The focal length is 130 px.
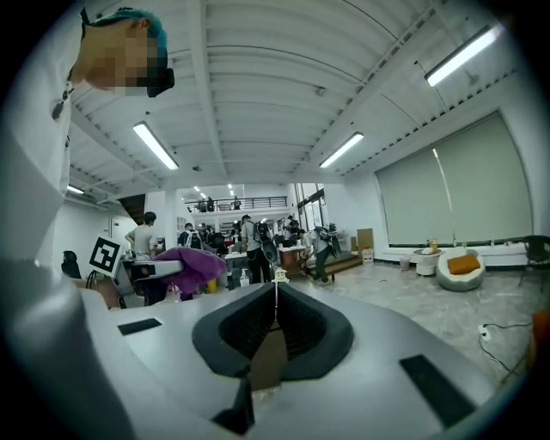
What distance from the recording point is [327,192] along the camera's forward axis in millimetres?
4747

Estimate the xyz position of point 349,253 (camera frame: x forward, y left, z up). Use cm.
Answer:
(382.3, -234.6, -105.8)

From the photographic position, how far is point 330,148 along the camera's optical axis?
7.930ft

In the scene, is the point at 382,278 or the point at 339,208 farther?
the point at 339,208

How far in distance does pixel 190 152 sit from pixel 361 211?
4.632 m

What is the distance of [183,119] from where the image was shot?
1.345 metres

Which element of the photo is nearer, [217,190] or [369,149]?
[369,149]

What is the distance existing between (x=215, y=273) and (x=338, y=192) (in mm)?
4868

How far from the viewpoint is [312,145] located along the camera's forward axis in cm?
246.2

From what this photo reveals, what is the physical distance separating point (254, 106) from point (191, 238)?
2.468 meters

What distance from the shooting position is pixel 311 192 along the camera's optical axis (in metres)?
4.755

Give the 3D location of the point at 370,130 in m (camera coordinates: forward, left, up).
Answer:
(1.895, -1.821, 1.737)

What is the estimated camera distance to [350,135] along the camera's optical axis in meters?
2.080

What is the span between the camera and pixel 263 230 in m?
2.417

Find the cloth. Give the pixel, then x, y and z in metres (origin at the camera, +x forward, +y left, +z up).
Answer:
(186, 263), at (0.238, 0.192, -0.092)

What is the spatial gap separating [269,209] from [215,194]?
1.806m

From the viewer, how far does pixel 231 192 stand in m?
3.972

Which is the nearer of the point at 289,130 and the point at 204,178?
the point at 289,130
